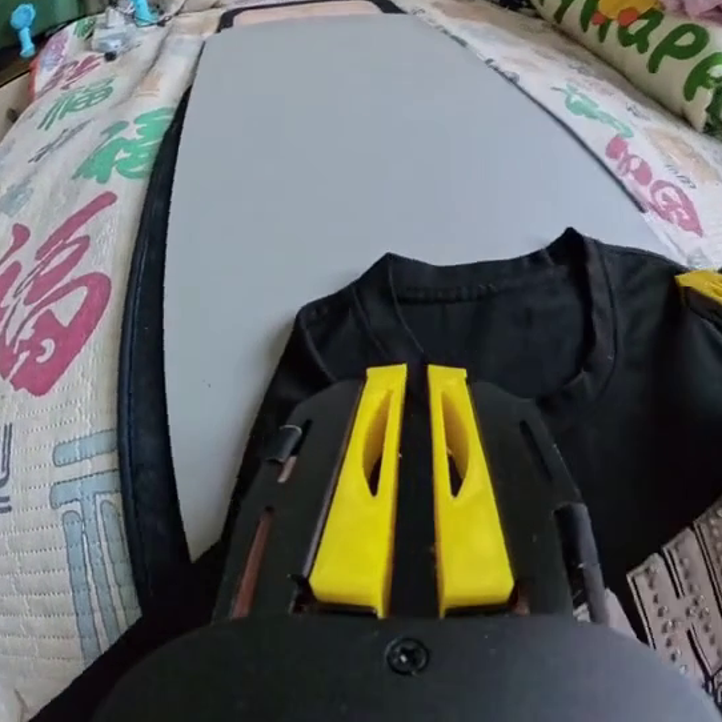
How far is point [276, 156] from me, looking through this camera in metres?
I'd estimate 0.489 metres.

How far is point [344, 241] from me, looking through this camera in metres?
I'd estimate 0.410 metres.

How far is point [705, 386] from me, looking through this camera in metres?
I'd estimate 0.320 metres.

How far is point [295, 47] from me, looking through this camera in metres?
I'd estimate 0.726 metres.

